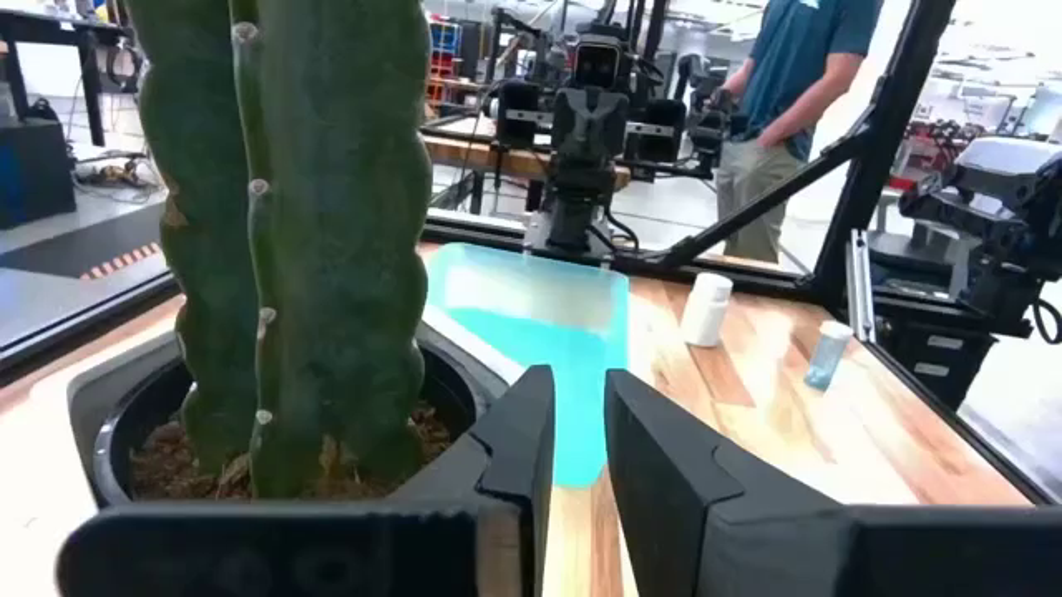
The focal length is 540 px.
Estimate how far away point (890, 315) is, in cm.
72.8
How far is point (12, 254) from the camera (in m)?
2.45
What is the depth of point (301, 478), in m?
0.16
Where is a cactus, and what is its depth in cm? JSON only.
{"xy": [329, 55], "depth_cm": 12.4}
